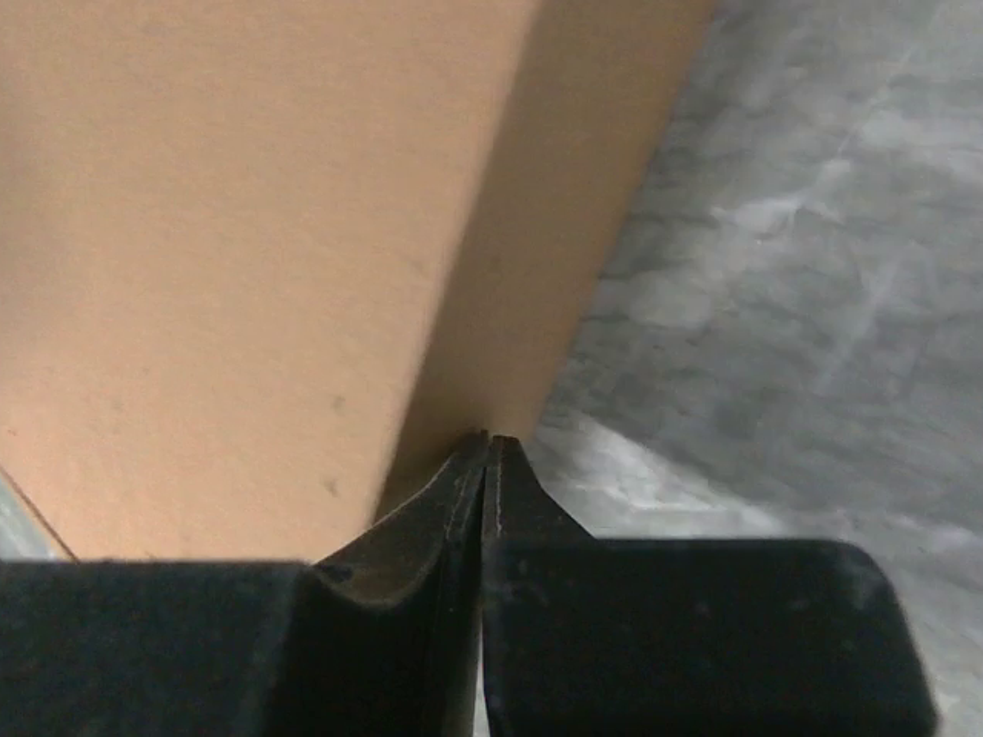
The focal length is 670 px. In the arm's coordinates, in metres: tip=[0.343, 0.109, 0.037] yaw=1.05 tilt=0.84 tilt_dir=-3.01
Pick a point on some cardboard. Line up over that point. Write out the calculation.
Cardboard: at (295, 192)
Spot straight below the gripper: (556, 416)
Offset right in the image ~ -0.026 m
Offset up in the image ~ 0.055 m
Image right, in the arm's axes = (cos(yaw), sin(yaw)) = (cos(1.05), sin(1.05)) = (0.498, 0.867)
Image up, in the arm's axes = (-sin(yaw), cos(yaw)) = (-0.867, 0.498)
Move = offset right * image right + offset up * image up = -0.026 * (0.498, 0.867) + 0.055 * (-0.867, 0.498) = (-0.061, 0.005) m
Target = tip + move = (0.343, 0.109) + (-0.061, 0.005) = (0.282, 0.114) m
Length of the move = sqrt((-0.061)**2 + 0.005**2) = 0.061 m
Already lined up (within 0.02 m)? 0.061 >= 0.02, so no
